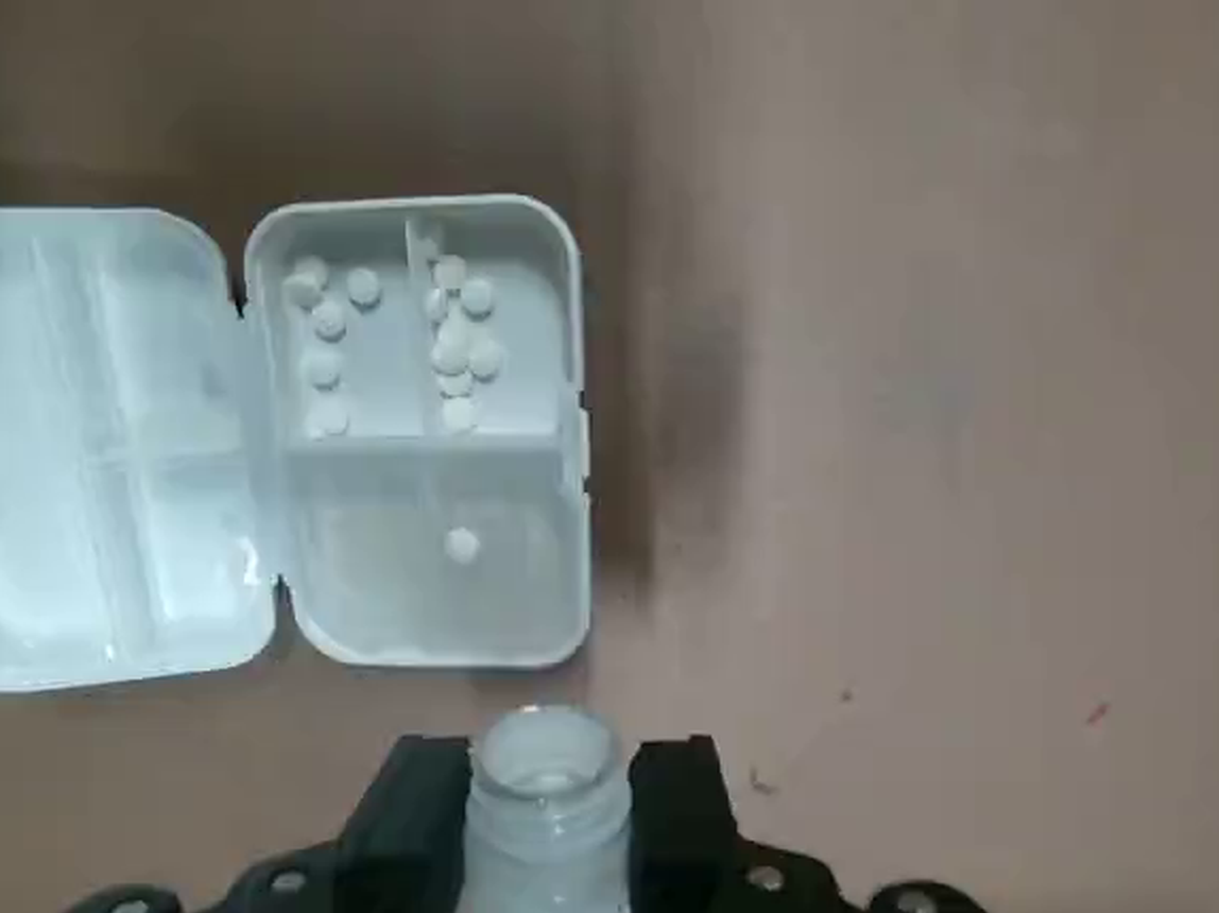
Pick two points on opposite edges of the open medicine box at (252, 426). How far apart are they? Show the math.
Actual size ≈ 9.8 cm
Endpoints: (248, 242), (258, 650)
Apparent size = √((258 - 248)² + (650 - 242)²) = 408 px
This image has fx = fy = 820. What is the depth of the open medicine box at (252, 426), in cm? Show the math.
Depth = focal length × actual size / apparent size = 820 × 9.8 / 408 = 19.7 cm
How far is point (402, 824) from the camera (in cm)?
11.3
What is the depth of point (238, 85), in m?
0.18
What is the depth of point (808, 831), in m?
0.25
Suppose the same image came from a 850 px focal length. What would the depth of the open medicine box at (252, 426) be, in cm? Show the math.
Depth = focal length × actual size / apparent size = 850 × 9.8 / 408 = 20.4 cm
